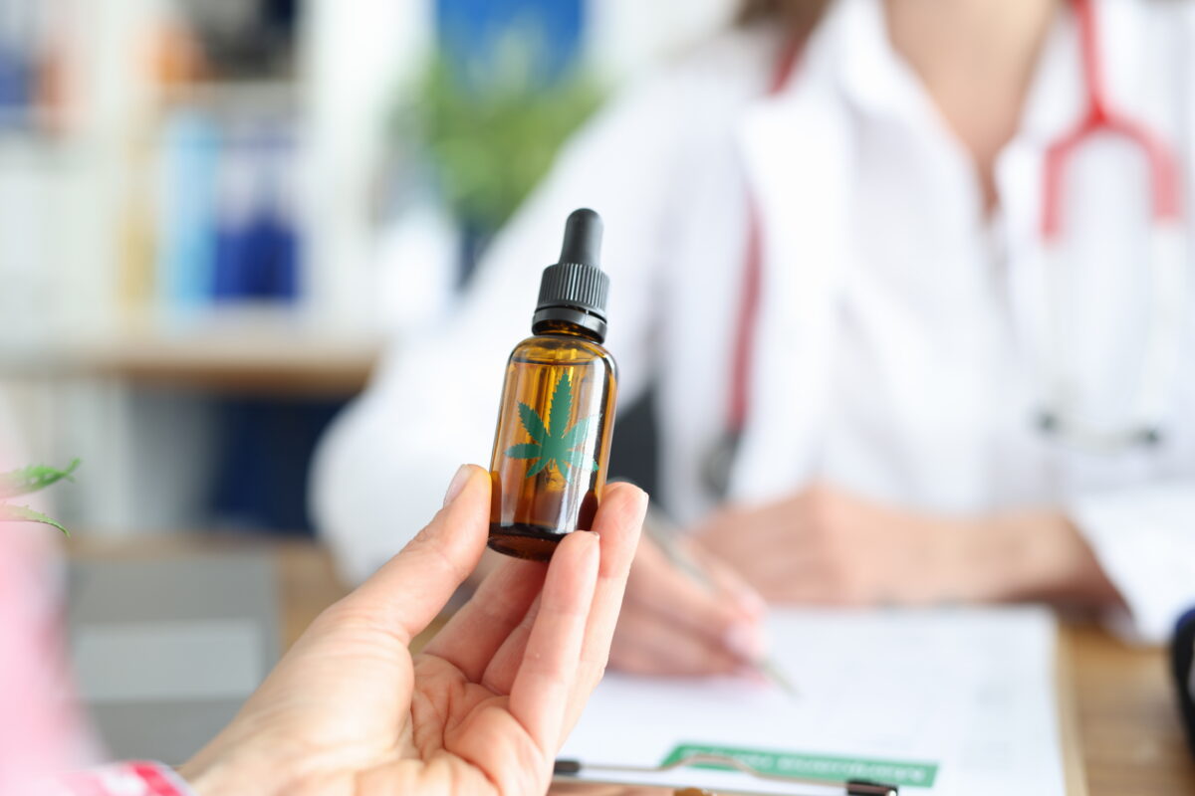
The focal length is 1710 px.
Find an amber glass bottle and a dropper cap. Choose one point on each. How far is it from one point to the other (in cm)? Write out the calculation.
Amber glass bottle: pixel (557, 406), depth ≈ 53.4 cm
Dropper cap: pixel (575, 280), depth ≈ 54.1 cm
Gap in the image plane ≈ 4.1 cm
Depth gap = 54.1 - 53.4 = 0.7 cm
Total distance = √(gap in the image plane² + depth gap²) = √(4.1² + 0.7²) = 4.2 cm
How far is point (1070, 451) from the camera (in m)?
0.97
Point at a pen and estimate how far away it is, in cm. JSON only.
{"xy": [703, 578], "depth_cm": 73.4}
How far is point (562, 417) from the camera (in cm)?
53.3
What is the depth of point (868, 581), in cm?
84.2
